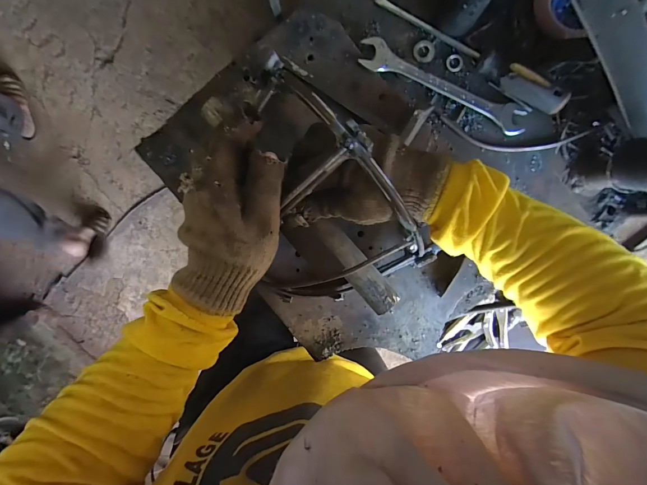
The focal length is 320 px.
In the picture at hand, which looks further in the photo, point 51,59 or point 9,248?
point 9,248

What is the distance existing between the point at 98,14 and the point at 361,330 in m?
1.48

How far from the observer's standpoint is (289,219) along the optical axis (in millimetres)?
285

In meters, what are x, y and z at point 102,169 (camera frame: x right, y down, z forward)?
(-0.863, -0.286, 1.244)

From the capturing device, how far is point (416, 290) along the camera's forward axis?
385 mm

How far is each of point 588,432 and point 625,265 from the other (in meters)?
0.13

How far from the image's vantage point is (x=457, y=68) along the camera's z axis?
14.98 inches

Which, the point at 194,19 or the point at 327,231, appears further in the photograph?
the point at 194,19

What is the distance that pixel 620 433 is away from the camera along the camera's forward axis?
0.17 metres

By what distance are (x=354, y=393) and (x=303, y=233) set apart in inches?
5.43

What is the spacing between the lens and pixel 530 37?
1.211 ft

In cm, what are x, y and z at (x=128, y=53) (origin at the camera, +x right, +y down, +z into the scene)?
(-70.7, -68.5, 115.1)

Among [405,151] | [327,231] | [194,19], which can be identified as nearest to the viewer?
[405,151]

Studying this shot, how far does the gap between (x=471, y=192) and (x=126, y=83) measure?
1.36 meters

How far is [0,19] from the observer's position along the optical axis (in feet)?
3.73

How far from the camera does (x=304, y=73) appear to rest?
1.184ft

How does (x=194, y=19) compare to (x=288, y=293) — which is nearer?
(x=288, y=293)

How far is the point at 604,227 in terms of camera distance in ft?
1.31

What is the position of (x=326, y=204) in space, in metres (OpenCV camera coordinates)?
(0.003, -0.037, 0.304)

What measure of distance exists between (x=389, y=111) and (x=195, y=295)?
288 millimetres

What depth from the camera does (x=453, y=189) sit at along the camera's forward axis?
10.67 inches

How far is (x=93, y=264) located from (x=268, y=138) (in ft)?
4.06

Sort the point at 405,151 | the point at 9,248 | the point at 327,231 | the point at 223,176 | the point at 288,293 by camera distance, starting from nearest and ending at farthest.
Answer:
the point at 223,176, the point at 405,151, the point at 327,231, the point at 288,293, the point at 9,248
